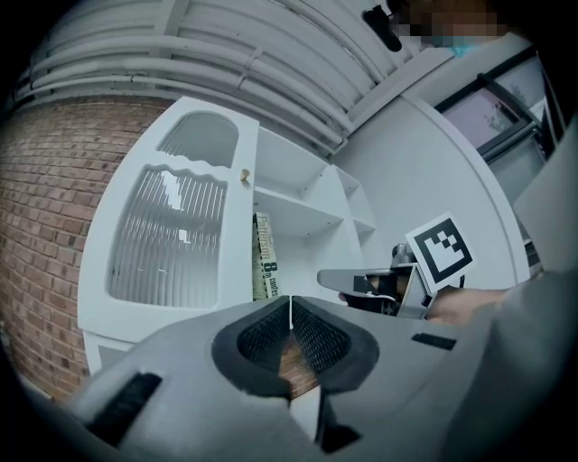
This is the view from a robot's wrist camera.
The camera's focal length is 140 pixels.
Need depth of the point at (x=405, y=263) from the camera. Roughly is fine.
118 mm.
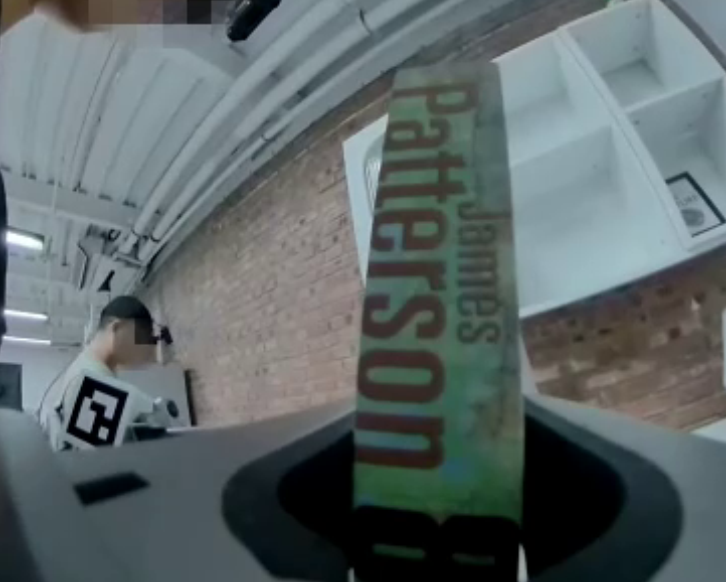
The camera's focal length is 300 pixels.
Need depth of the point at (x=377, y=460) from the camera. Roughly is fine.
78 mm.
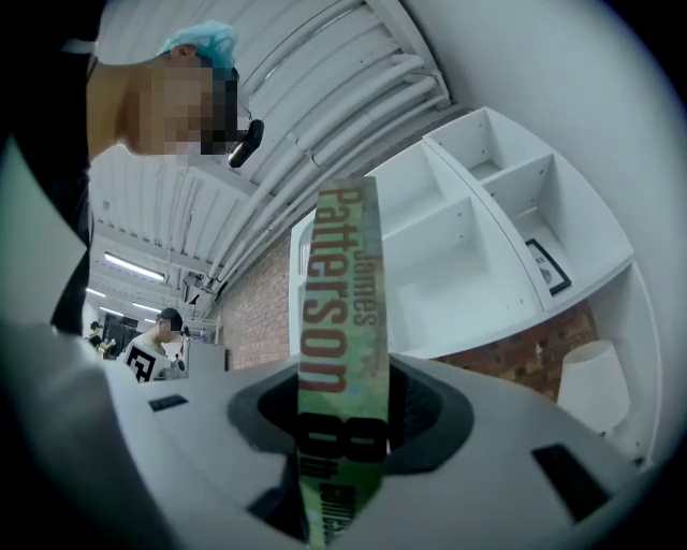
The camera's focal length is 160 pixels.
Need depth of the point at (x=386, y=146) from the camera. Roughly is fine.
1045 mm.
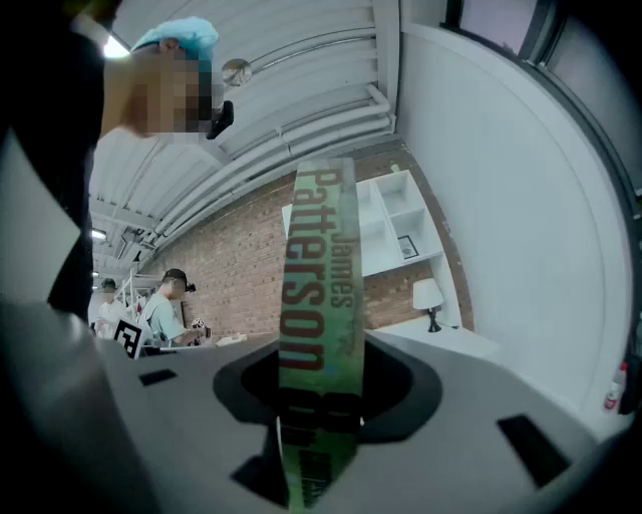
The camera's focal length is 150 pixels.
Need depth of the point at (x=208, y=219) from the camera. Roughly is fine.
1844 mm.
